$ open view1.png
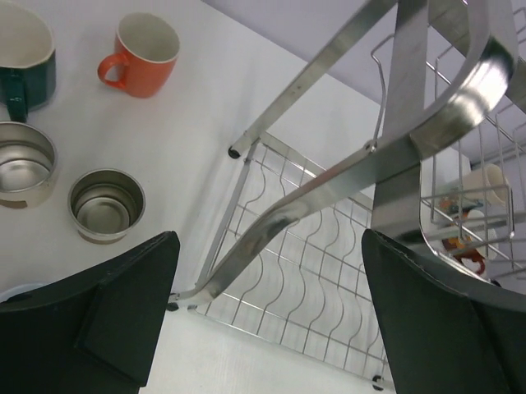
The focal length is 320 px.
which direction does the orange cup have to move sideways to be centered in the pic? right
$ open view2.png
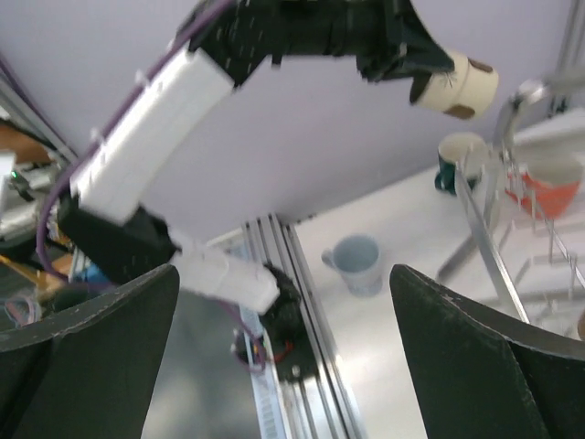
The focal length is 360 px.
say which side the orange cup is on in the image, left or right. right
